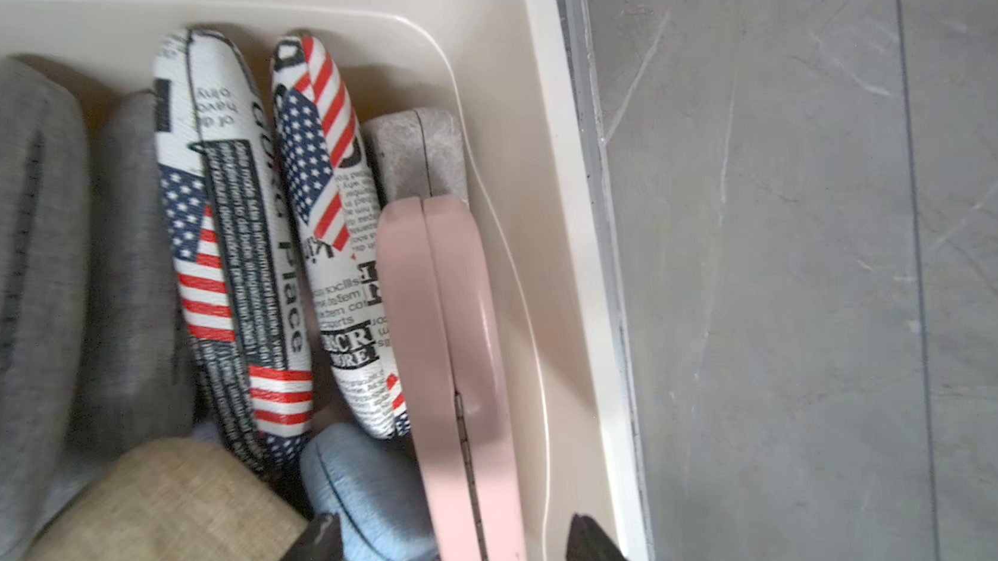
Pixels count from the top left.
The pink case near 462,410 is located 3 cm from the end effector's fingertips.
